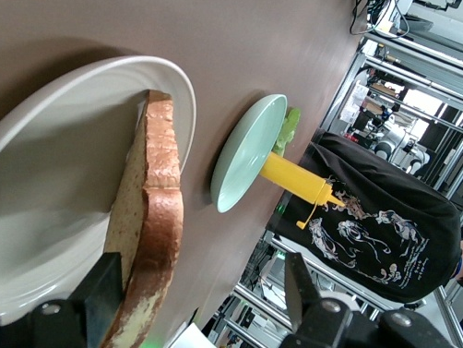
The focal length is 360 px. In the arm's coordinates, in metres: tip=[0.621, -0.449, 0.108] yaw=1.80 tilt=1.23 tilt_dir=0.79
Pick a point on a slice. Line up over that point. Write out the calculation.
Slice: at (144, 232)
Going straight down, the gripper lands at: (168, 241)
Gap right in the image ≈ -0.004 m
Gap up in the image ≈ 0.007 m
Image right, in the arm's axes = (cos(yaw), sin(yaw)) = (cos(1.80), sin(1.80)) = (-0.227, 0.974)
Image up, in the arm's axes = (-sin(yaw), cos(yaw)) = (-0.974, -0.227)
Move = gap right * image right + gap up * image up = -0.004 * (-0.227, 0.974) + 0.007 * (-0.974, -0.227) = (-0.006, -0.005) m
New position = tip + move = (0.621, -0.449) + (-0.006, -0.005) = (0.615, -0.454) m
Distance to move = sqrt((-0.006)^2 + (-0.005)^2) = 0.008 m
Lined up before moving (within 0.02 m)? 0.008 < 0.02, so yes
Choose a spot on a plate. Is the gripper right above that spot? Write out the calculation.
Plate: at (17, 233)
Going straight down, the gripper lands at: (168, 241)
Gap right in the image ≈ -0.039 m
Gap up in the image ≈ -0.025 m (as if seen from straight overhead; perspective puts the point's pixel above the landing spot)
Image right, in the arm's axes = (cos(yaw), sin(yaw)) = (cos(1.80), sin(1.80)) = (-0.227, 0.974)
Image up, in the arm's axes = (-sin(yaw), cos(yaw)) = (-0.974, -0.227)
Move = gap right * image right + gap up * image up = -0.039 * (-0.227, 0.974) + (-0.025) * (-0.974, -0.227) = (0.033, -0.032) m
New position = tip + move = (0.621, -0.449) + (0.033, -0.032) = (0.654, -0.481) m
Distance to move = sqrt(0.033^2 + (-0.032)^2) = 0.046 m
Lined up (within 0.02 m)? 0.046 >= 0.02, so no
